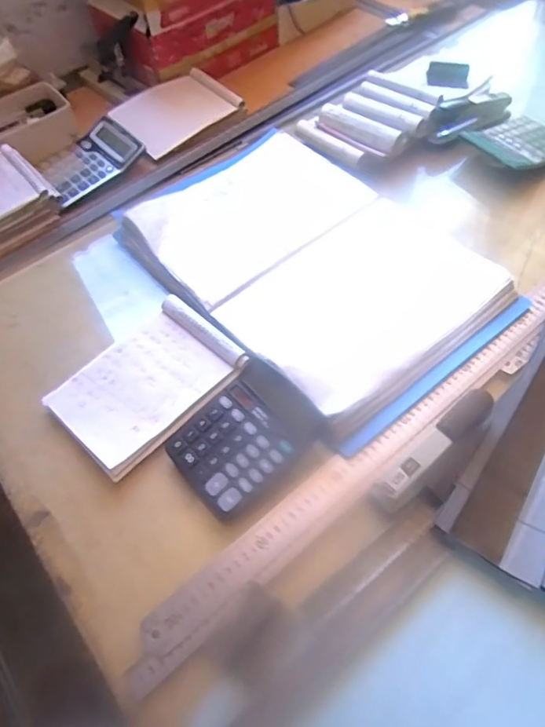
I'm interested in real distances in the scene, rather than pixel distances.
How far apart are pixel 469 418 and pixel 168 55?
0.84 metres

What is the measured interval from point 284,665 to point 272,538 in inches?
4.31

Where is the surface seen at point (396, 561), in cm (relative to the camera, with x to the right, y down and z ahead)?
(11.4, 18.2, 49.7)

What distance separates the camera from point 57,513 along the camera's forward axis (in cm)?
56.8

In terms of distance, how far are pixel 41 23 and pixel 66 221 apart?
19.24 inches

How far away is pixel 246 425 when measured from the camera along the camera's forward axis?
0.58 metres

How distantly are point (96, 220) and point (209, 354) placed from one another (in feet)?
1.19

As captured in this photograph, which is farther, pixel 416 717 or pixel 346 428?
pixel 346 428

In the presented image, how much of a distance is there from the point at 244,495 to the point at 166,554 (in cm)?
9.7

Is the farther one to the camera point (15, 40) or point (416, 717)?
point (15, 40)

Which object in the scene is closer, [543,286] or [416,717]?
[416,717]

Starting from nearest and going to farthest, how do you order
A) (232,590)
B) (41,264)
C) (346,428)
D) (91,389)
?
(232,590) < (346,428) < (91,389) < (41,264)

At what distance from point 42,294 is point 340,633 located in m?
0.58

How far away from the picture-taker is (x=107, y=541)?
1.813ft

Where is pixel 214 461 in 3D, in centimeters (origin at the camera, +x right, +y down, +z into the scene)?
(-6.0, 10.2, 56.3)

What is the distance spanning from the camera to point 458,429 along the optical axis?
1.725 ft

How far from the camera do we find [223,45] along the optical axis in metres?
1.05

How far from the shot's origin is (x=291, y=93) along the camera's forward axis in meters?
1.03

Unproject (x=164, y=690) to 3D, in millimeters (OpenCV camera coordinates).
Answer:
(-94, 285, 471)

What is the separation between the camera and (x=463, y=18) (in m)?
1.15

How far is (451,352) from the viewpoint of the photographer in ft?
2.04

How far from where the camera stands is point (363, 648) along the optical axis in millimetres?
470

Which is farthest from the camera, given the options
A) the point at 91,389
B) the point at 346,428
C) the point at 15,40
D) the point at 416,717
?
the point at 15,40
